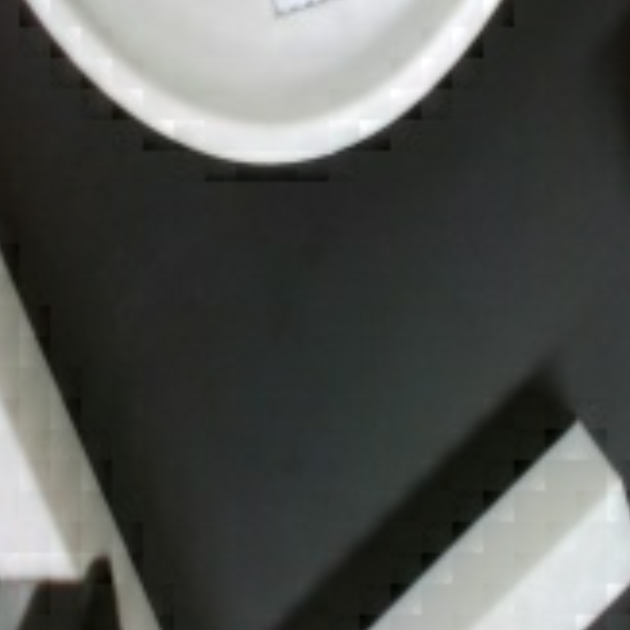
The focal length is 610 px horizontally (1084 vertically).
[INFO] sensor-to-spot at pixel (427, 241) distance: 20.4 cm
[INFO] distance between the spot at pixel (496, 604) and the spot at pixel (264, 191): 10.7 cm
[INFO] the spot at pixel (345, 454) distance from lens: 21.4 cm
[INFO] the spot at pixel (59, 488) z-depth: 19.3 cm
